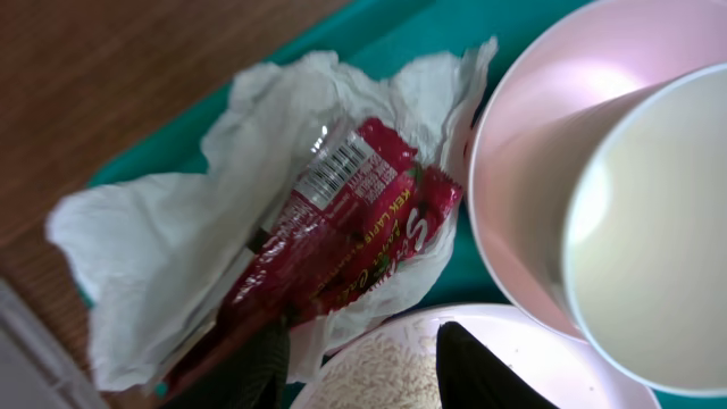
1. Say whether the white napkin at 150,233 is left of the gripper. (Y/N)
Y
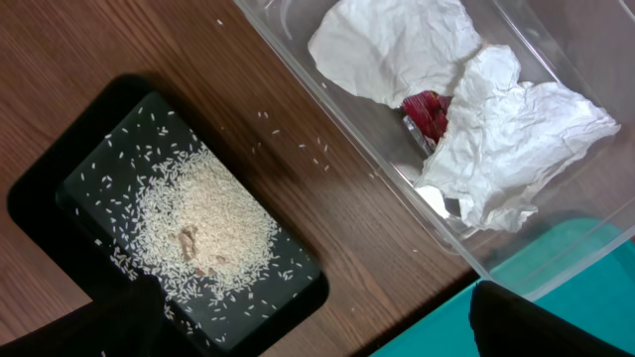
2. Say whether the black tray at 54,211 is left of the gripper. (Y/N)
Y
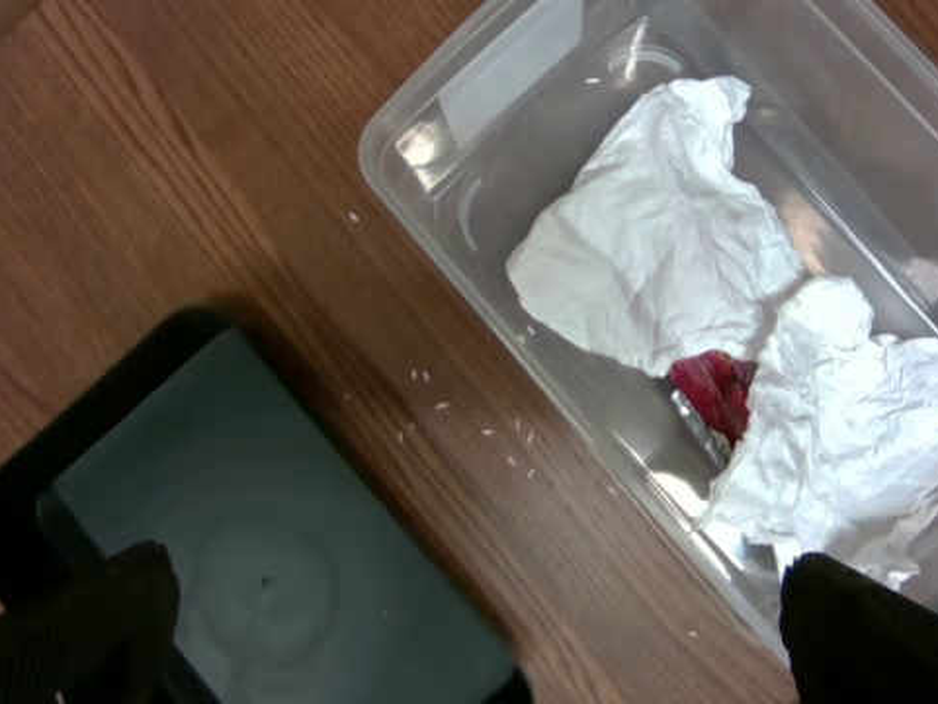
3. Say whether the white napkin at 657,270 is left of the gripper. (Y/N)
N
